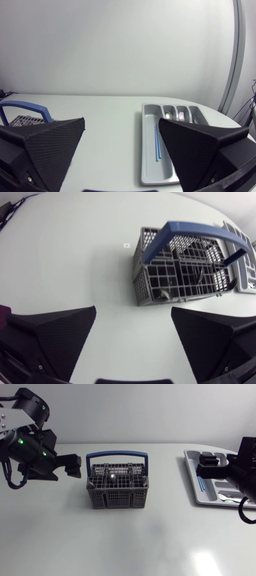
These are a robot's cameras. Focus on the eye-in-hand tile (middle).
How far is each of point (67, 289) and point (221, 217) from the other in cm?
86.5

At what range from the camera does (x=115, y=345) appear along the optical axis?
268 millimetres

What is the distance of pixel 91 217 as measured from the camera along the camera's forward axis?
0.345 meters

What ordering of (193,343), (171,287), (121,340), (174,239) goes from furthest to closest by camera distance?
(121,340) > (174,239) > (171,287) > (193,343)

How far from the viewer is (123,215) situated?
1.188 feet

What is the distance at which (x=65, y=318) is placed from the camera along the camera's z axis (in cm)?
6.7

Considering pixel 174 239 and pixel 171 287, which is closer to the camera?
pixel 171 287

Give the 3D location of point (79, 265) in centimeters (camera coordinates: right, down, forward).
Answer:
(-13.0, -5.9, 30.3)

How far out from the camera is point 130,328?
28.2 cm

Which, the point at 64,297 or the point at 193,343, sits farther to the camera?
the point at 64,297

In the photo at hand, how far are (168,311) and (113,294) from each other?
0.491 ft

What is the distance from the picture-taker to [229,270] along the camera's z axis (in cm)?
37.6

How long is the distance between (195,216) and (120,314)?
52.7 cm

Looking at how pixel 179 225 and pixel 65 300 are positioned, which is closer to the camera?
pixel 179 225

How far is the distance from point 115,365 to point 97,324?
0.114 metres

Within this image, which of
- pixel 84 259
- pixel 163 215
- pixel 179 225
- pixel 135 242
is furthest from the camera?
pixel 163 215

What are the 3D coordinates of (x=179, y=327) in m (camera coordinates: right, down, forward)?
(0.046, 0.036, 0.097)

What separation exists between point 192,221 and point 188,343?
515 millimetres

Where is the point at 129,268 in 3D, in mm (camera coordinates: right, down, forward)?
(5, -52, 318)

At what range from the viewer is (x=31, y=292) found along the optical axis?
265 millimetres

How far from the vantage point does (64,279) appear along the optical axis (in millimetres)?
288

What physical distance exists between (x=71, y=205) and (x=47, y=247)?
0.199 m

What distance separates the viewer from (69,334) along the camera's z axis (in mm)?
69
